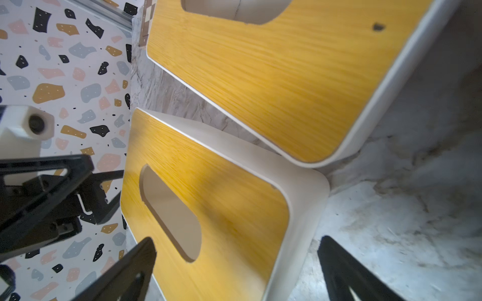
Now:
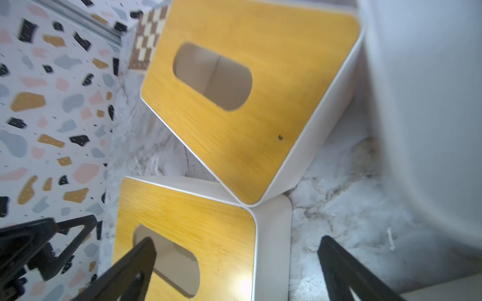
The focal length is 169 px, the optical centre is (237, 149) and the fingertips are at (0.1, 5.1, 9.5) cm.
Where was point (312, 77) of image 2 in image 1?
out of view
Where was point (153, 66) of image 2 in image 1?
[158, 10]
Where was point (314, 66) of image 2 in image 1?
out of view
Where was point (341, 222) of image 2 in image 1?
[444, 198]
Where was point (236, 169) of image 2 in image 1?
[284, 109]
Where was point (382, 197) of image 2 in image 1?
out of view
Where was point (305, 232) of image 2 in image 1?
[376, 214]
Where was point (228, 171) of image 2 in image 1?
[270, 116]
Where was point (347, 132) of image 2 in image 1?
[451, 58]
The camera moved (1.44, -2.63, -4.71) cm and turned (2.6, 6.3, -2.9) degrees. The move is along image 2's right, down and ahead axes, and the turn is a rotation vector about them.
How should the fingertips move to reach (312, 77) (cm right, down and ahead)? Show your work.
In image 1: out of view, so can't triangulate
Estimated depth ~ 10.2 cm
Right of the camera ~ 4.5 cm
Down from the camera ~ -4.1 cm
Offset = (right, down, depth) - fingertips = (4.5, -4.1, 10.2) - (0.1, 5.1, 9.5) = (4.4, -9.2, 0.7) cm
Between the fingers? no
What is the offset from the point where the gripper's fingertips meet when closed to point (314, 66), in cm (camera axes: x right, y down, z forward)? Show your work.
In image 1: out of view, so can't triangulate
Estimated depth ~ 10.2 cm
Right of the camera ~ 4.7 cm
Down from the camera ~ -4.7 cm
Offset = (right, down, depth) - fingertips = (4.7, -4.7, 10.2) - (0.1, 5.1, 9.5) = (4.6, -9.8, 0.7) cm
Between the fingers? no
